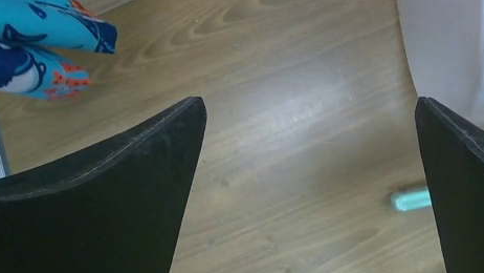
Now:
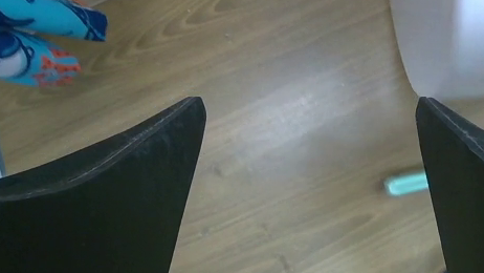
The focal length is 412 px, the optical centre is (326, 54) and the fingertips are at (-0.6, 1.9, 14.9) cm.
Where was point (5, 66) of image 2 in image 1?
[18, 83]
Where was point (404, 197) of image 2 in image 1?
[411, 213]
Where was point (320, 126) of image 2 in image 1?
[327, 139]
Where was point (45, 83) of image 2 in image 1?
[55, 97]
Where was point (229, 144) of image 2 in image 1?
[237, 155]
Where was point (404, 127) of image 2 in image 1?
[412, 141]
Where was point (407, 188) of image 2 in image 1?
[413, 204]
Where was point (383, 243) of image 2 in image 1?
[389, 257]
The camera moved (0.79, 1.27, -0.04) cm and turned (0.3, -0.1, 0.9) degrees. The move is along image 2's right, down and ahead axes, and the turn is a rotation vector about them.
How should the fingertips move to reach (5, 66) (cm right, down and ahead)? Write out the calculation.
Match in image 1: (18, 83)
Lens distortion: small
With the camera's turn undone = (18, 83) rotated by (-0.3, 0.1, -0.9) degrees = (20, 90)
Disparity in y = 90 - 66 = 24 px
Pixels from centre = 90 - 54 = 36 px
Depth = (focal length × move down - pixels from centre × move ahead) / disparity = (412 × 1.27 - 36 × (-0.04)) / 24 = (523.24 - (-1.44)) / 24 = 524.68 / 24 = 21.9 cm
Right of the camera ≈ -17.3 cm
Down from the camera ≈ 0.7 cm
From the fingertips = (right, down, depth) - fingertips = (-17.3, 0.7, 21.9) - (-0.6, 1.9, 14.9) = (-16.7, -1.2, 7.0) cm
Between the fingers? no
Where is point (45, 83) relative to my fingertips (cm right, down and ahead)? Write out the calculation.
Match in image 1: (55, 97)
Lens distortion: small
With the camera's turn undone = (55, 97) rotated by (-0.3, 0.1, -0.9) degrees = (57, 103)
Disparity in y = 103 - 83 = 20 px
Pixels from centre = 103 - 54 = 49 px
Depth = (focal length × move down - pixels from centre × move ahead) / disparity = (412 × 1.27 - 49 × (-0.04)) / 20 = (523.24 - (-1.96)) / 20 = 525.2 / 20 = 26.3 cm
Right of the camera ≈ -18.2 cm
Down from the camera ≈ 1.9 cm
From the fingertips = (right, down, depth) - fingertips = (-18.2, 1.9, 26.3) - (-0.6, 1.9, 14.9) = (-17.6, 0.0, 11.4) cm
Between the fingers? no
